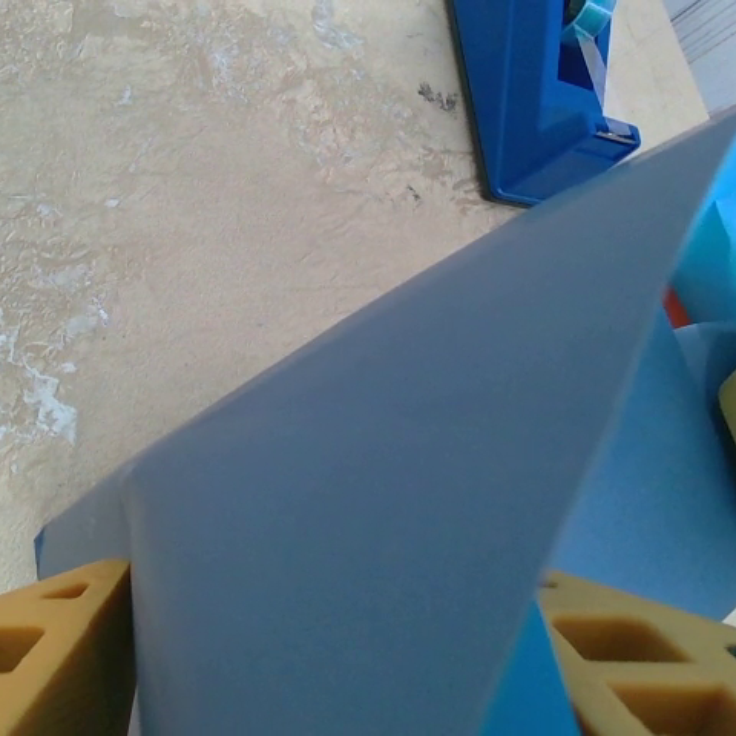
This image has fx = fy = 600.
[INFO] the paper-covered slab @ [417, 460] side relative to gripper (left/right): right
